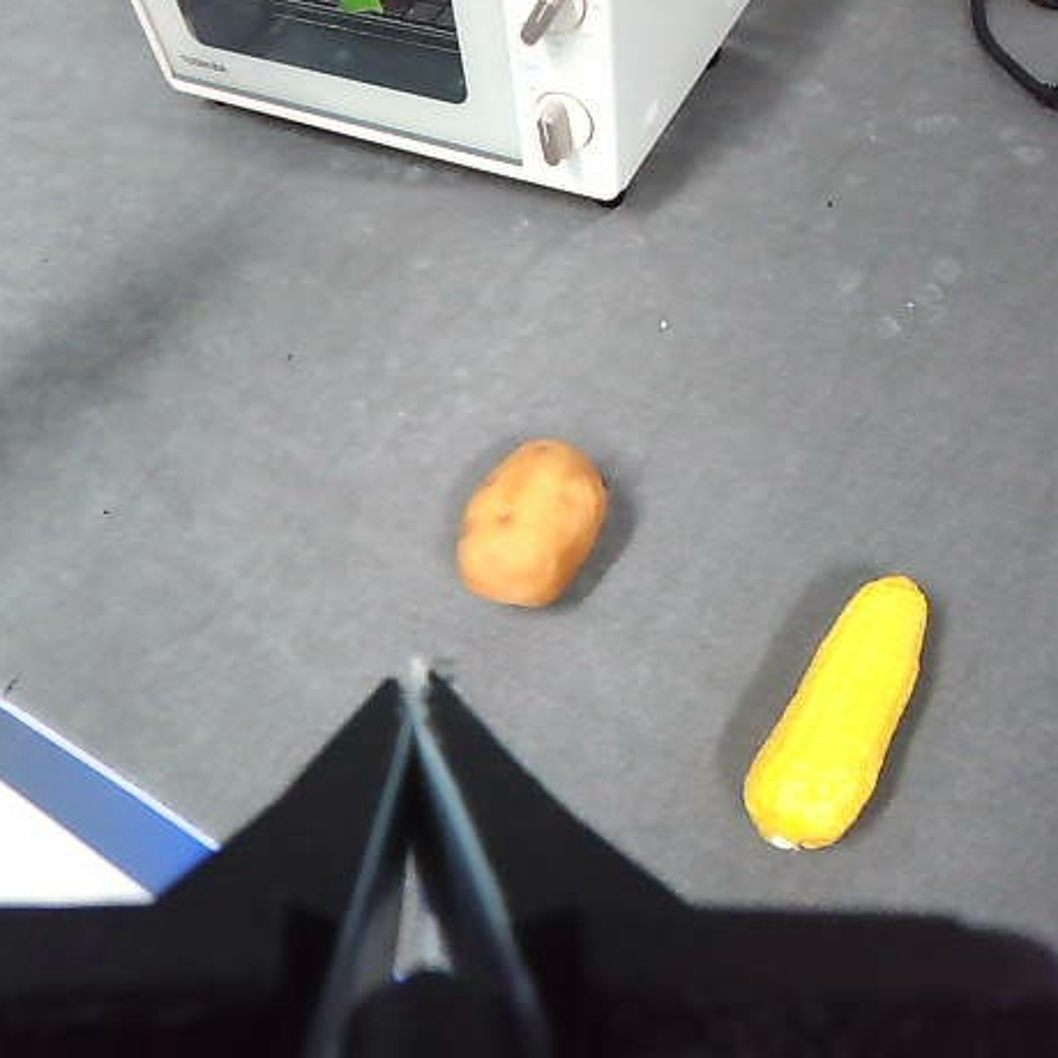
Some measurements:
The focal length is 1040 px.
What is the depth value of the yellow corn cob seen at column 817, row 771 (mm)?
Approx. 413 millimetres
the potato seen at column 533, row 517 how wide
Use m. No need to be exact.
Approx. 0.06 metres
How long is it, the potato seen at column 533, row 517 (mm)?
Approx. 85 millimetres
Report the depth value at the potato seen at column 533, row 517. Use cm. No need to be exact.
Approx. 48 centimetres
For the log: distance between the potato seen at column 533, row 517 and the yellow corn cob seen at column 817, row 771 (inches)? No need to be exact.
Approx. 6 inches
